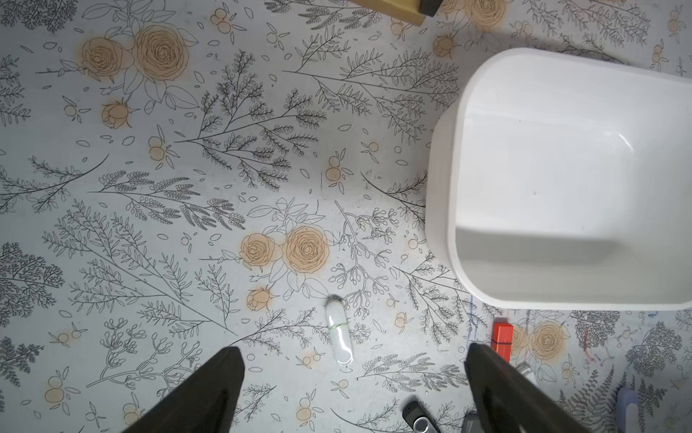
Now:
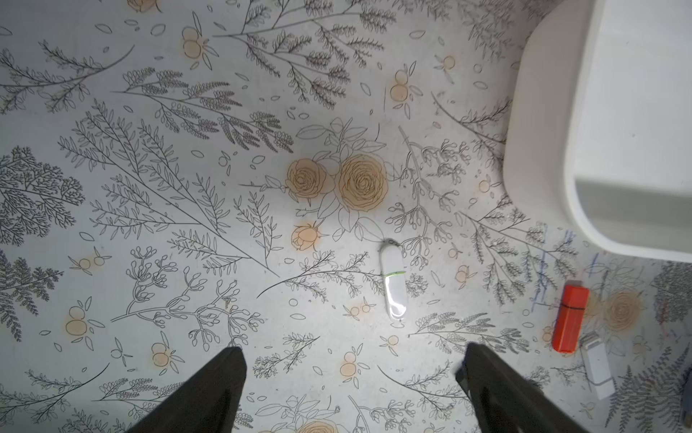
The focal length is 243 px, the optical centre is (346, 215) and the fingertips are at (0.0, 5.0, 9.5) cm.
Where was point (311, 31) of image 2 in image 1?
[256, 131]
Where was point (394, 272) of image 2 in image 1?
[339, 324]
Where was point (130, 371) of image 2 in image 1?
[103, 431]
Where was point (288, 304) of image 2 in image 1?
[246, 359]
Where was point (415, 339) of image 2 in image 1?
[363, 381]
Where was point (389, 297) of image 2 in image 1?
[336, 346]
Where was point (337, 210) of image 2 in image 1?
[286, 274]
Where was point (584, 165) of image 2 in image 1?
[490, 220]
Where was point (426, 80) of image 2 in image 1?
[355, 162]
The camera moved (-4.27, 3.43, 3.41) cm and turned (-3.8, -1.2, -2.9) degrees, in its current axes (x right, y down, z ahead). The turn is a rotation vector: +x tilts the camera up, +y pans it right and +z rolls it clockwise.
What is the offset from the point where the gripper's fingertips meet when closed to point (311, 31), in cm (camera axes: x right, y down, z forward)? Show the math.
Same point in image 1: (256, 131)
Lens distortion: small
Corrected for the turn = (256, 131) rotated by (3.8, 1.2, 2.9) degrees = (264, 109)
Disparity in y = 109 - 31 = 78 px
Pixels from centre = 109 - 215 = -106 px
Depth = (focal length * move down - pixels from centre * move ahead) / disparity = (243 * 3.43 - (-106) * 3.41) / 78 = (833.49 - (-361.46)) / 78 = 1194.95 / 78 = 15.3 cm
Right of the camera ~ -2.2 cm
Down from the camera ~ -10.9 cm
From the fingertips = (right, down, depth) - fingertips = (-2.2, -10.9, 15.3) - (0.0, 5.0, 9.5) = (-2.2, -15.9, 5.8) cm
Between the fingers? no
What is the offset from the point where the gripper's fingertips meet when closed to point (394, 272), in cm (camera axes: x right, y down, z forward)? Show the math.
Same point in image 1: (339, 324)
Lens distortion: small
Corrected for the turn = (339, 324) rotated by (3.8, 1.2, 2.9) degrees = (339, 305)
Disparity in x = 339 - 394 = -55 px
Pixels from centre = 339 - 346 = -7 px
Depth = (focal length * move right - pixels from centre * move ahead) / disparity = (243 * (-4.27) - (-7) * 3.41) / (-55) = (-1037.61 - (-23.87)) / (-55) = -1013.74 / (-55) = 18.4 cm
Right of the camera ~ 3.7 cm
Down from the camera ~ 4.0 cm
From the fingertips = (right, down, depth) - fingertips = (3.7, 4.0, 18.4) - (0.0, 5.0, 9.5) = (3.7, -1.0, 8.9) cm
Between the fingers? no
